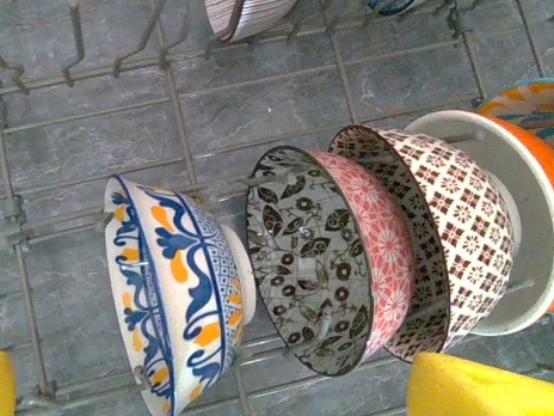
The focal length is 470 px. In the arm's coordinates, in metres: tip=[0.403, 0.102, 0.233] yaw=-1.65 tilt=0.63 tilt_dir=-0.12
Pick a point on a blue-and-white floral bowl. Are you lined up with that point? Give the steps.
Blue-and-white floral bowl: at (178, 265)
Going straight down, the gripper lands at: (206, 330)
Gap right in the image ≈ -0.011 m
Gap up in the image ≈ 0.025 m
Image right, in the arm's axes = (cos(yaw), sin(yaw)) = (cos(-1.65), sin(-1.65)) = (-0.079, -0.997)
Image up, in the arm's axes = (-sin(yaw), cos(yaw)) = (0.997, -0.079)
Move = gap right × image right + gap up × image up = -0.011 × (-0.079, -0.997) + 0.025 × (0.997, -0.079) = (0.026, 0.009) m
Target = tip + move = (0.403, 0.102) + (0.026, 0.009) = (0.429, 0.111) m
Length of the move = √(0.026² + 0.009²) = 0.028 m
Lined up (within 0.02 m)? 0.028 ≥ 0.02, so no
